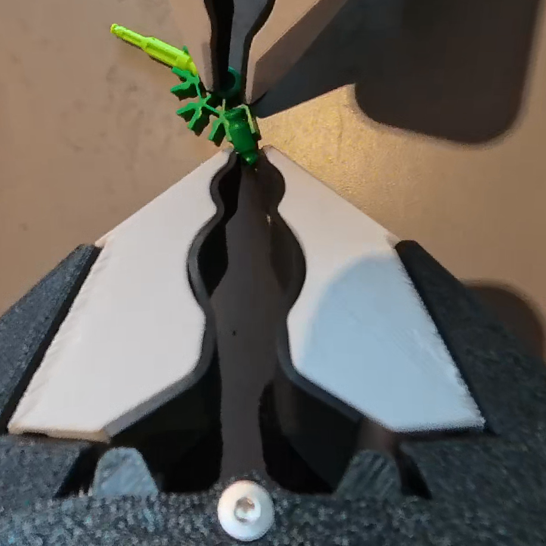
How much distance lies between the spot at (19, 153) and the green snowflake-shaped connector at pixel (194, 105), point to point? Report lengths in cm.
The distance is about 7.1 centimeters.
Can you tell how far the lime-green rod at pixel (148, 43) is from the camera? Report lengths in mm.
Looks like 150 millimeters.
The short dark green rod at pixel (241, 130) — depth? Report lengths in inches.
5.5 inches, roughly.
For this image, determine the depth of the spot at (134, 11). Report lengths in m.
About 0.154 meters from the camera.
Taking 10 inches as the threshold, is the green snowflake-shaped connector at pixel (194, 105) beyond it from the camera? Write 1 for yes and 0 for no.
0
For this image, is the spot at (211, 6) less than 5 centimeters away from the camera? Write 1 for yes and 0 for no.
0
